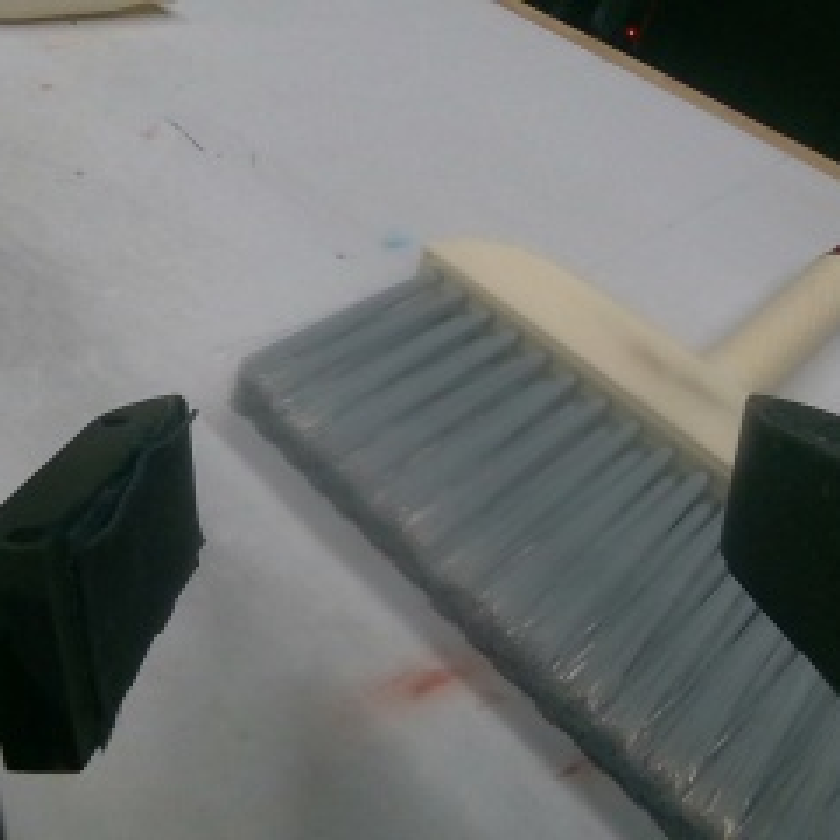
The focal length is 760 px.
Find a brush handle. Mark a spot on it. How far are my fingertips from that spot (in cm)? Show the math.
Where the fingertips would meet: at (461, 464), depth ≈ 11.2 cm
Brush handle: at (785, 330), depth ≈ 23.3 cm
Ahead = object depth − fingertip depth = 23.3 − 11.2 = 12.1 cm
Right of the fingertips ≈ 10.9 cm
Down from the fingertips ≈ -3.4 cm
Total distance = √(ahead² + right² + down²) = √(12.1² + 10.9² + (-3.4)²) = 16.6 cm
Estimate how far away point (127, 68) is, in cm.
29.3
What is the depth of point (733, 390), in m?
0.190
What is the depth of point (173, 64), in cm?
30.5
